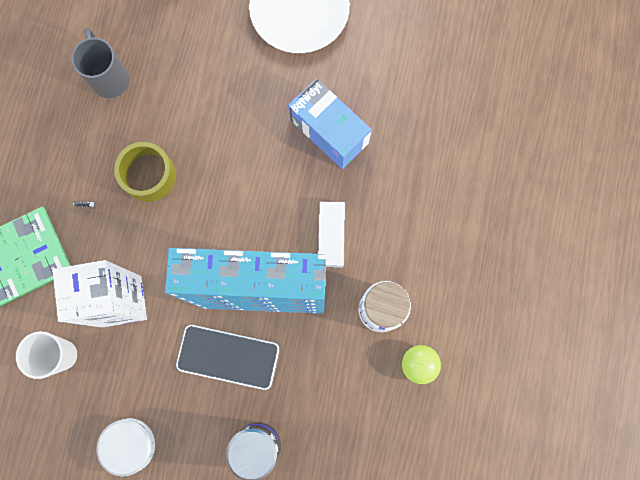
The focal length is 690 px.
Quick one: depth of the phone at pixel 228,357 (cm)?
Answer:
approximately 111.7 cm
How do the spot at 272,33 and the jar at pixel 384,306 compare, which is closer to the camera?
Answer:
the jar at pixel 384,306
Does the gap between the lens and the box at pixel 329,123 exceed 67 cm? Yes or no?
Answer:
yes
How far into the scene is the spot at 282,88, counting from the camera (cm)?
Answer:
approximately 120.3 cm
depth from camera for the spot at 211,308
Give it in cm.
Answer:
approximately 112.6 cm
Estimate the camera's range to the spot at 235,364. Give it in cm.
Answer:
approximately 111.5 cm
